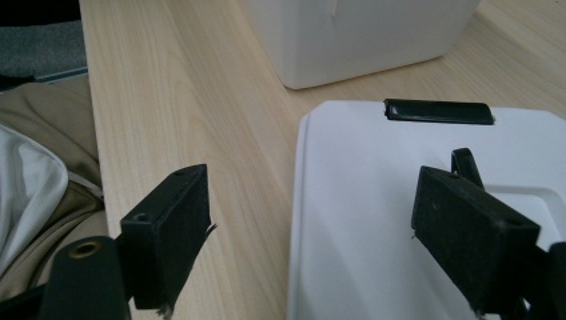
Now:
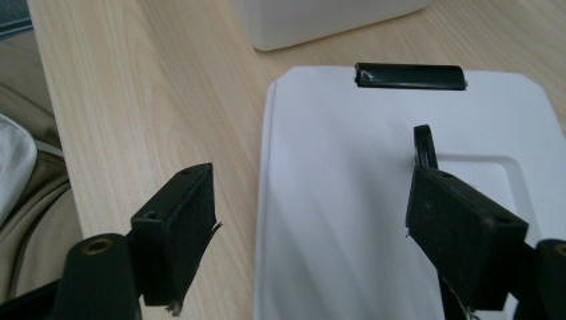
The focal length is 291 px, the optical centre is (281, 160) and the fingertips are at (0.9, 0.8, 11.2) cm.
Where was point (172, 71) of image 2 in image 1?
[208, 105]
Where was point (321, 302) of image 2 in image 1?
out of view
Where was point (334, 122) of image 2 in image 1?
[366, 150]
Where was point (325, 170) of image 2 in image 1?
[357, 193]
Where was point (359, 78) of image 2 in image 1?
[389, 111]
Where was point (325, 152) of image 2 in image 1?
[357, 178]
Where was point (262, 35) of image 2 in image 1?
[294, 73]
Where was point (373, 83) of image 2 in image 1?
[402, 116]
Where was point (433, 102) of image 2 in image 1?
[463, 134]
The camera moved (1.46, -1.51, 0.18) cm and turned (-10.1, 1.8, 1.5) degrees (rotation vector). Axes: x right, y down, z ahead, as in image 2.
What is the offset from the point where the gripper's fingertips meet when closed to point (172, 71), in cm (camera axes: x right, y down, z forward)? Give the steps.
Match in image 1: (208, 105)
Lens distortion: small
Corrected for the turn = (208, 105) rotated by (10.1, -1.8, -1.5) degrees = (192, 51)
Shift in x = 192 - 172 = 20 px
Pixels from centre = 192 - 281 = -89 px
Depth = (focal length * move right - pixels from centre * move ahead) / shift = (291 * 1.46 - (-89) * 0.18) / 20 = (424.86 - (-16.02)) / 20 = 440.88 / 20 = 22.0 cm
Right of the camera ~ -8.4 cm
Down from the camera ~ -6.9 cm
Offset = (right, down, depth) - fingertips = (-8.4, -6.9, 22.0) - (0.9, 0.8, 11.2) = (-9.3, -7.7, 10.8) cm
Would the fingertips close on that exact spot? no
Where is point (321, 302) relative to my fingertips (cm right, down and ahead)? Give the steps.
Match in image 1: out of view, so can't triangulate
Depth ~ 13.6 cm
Right of the camera = (x - centre x) * depth / focal length = (321 - 281) * 13.6 / 291 = 1.9 cm
Down from the camera = (y - centre y) * depth / focal length = (302 - 160) * 13.6 / 291 = 6.6 cm
Offset = (right, down, depth) - fingertips = (1.9, 6.6, 13.6) - (0.9, 0.8, 11.2) = (1.0, 5.8, 2.4) cm
Would the fingertips close on that exact spot? no
